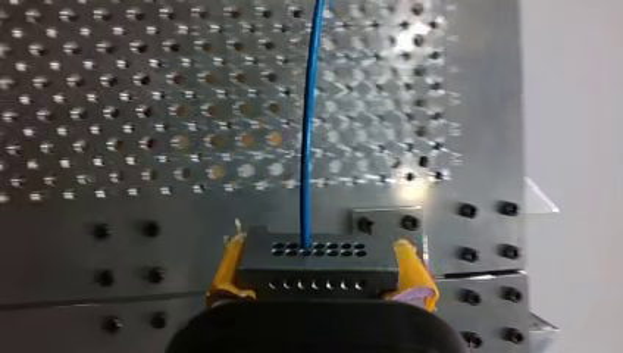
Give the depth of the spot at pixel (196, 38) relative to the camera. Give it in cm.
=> About 28.2 centimeters
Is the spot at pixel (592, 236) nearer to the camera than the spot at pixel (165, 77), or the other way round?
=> The spot at pixel (165, 77)
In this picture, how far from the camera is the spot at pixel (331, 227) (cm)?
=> About 29.8 centimeters
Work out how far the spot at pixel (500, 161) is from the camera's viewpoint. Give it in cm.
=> About 30.5 centimeters
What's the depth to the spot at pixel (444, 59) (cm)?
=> About 29.7 centimeters
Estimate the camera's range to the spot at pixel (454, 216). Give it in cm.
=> About 30.5 centimeters
